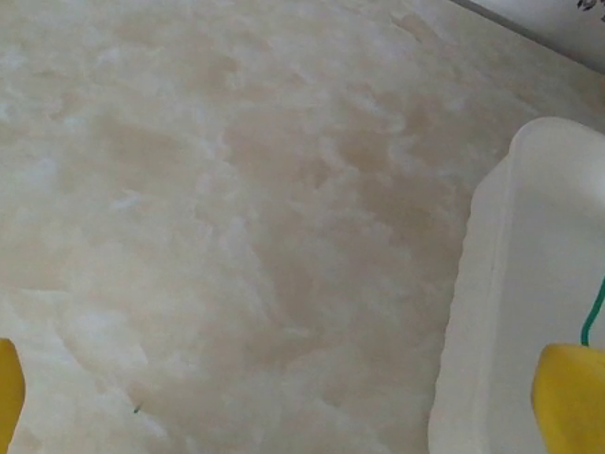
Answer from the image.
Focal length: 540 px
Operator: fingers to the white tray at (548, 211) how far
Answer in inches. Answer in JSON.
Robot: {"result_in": 13.3}
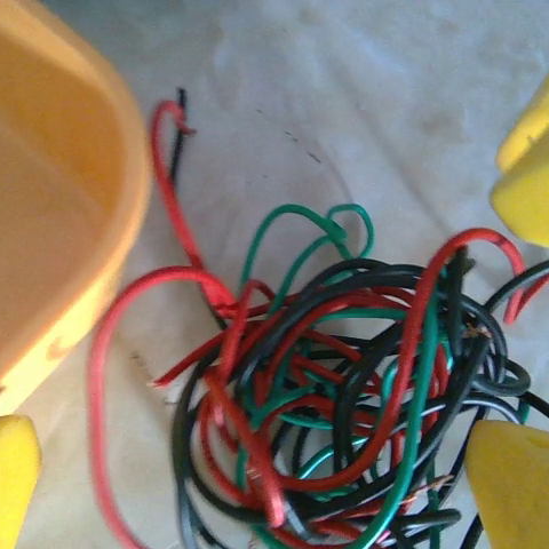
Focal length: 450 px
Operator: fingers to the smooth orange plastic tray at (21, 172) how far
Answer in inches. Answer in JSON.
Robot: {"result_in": 5.5}
